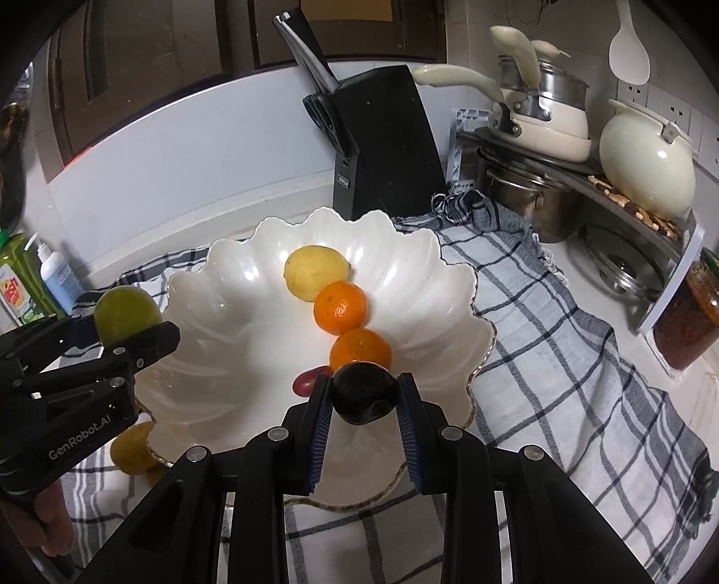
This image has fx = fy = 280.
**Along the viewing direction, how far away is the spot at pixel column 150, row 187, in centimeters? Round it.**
31 cm

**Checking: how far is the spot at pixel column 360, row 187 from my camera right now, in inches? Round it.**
13 in

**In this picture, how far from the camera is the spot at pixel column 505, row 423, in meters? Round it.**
0.19 m

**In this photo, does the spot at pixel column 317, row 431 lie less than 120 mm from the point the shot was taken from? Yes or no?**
yes

